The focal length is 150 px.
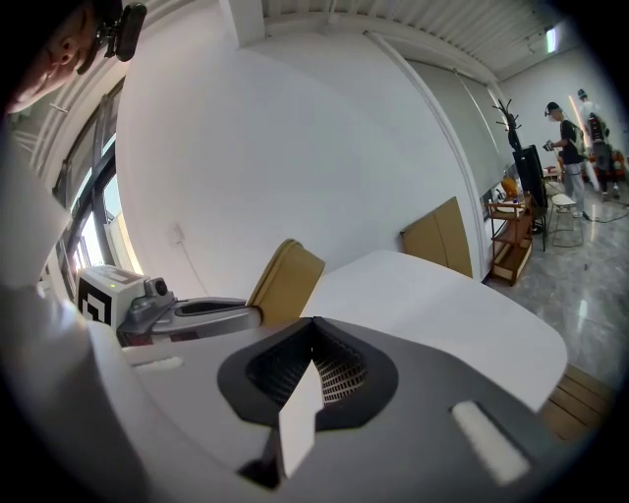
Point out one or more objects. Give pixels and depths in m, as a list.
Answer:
- container [286,279]: 0.143 m

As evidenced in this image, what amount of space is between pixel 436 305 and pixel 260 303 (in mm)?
268

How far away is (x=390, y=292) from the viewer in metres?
0.305

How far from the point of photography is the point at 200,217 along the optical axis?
23.95 inches

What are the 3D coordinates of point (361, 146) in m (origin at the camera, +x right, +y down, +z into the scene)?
(0.238, -0.531, 0.671)

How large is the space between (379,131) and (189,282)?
133.1 centimetres

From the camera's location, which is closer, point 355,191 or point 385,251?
point 385,251

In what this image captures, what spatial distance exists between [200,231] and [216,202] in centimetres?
16.0

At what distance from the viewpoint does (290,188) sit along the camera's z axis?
651 mm

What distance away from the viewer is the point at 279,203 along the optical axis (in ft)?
2.144

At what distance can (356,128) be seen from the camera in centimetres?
65.5

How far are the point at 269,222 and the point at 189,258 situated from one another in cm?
46.8

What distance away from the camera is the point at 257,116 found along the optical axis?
0.579 m

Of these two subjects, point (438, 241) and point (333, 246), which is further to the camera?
point (438, 241)

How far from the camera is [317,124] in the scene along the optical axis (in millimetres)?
627

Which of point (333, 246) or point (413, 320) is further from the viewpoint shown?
point (333, 246)

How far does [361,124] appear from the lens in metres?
0.655

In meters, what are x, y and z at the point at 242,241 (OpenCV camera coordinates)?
(-0.342, -0.033, 0.650)
